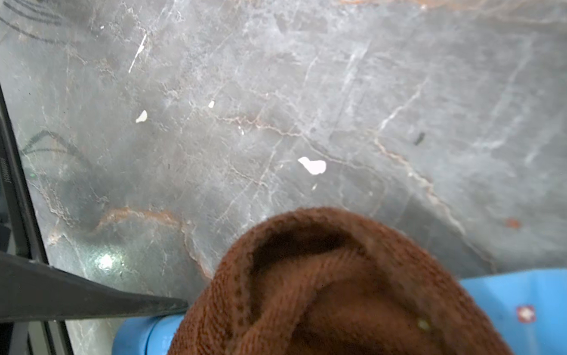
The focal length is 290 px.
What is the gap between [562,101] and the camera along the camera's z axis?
95mm

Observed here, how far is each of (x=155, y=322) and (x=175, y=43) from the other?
0.145m

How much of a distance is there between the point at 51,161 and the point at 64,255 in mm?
81

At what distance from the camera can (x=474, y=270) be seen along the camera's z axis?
3.70 inches

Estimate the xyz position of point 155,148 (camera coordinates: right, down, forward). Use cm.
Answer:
(-7.6, -1.6, 16.2)

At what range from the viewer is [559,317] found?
0.082 metres

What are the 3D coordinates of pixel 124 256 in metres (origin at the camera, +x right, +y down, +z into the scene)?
(-0.096, 0.045, 0.158)

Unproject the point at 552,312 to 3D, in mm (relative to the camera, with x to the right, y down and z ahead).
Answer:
(66, 32, 82)

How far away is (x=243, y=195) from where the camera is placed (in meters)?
0.131

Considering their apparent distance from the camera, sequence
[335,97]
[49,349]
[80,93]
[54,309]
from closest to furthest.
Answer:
[54,309], [335,97], [49,349], [80,93]

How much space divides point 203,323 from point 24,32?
0.388m

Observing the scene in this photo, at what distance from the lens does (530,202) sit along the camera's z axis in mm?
93

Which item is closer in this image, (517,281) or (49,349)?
(517,281)

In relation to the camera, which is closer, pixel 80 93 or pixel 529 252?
pixel 529 252

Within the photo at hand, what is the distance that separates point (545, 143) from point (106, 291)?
14.5 cm

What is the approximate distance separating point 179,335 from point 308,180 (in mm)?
72

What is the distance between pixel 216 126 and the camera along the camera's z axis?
0.477 feet

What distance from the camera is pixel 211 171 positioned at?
0.141 meters

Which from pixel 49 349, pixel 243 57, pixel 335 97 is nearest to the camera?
pixel 335 97

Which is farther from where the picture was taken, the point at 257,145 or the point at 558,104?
the point at 257,145

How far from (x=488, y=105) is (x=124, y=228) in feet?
0.579

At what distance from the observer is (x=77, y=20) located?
23.5cm

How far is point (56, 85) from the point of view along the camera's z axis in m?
0.234
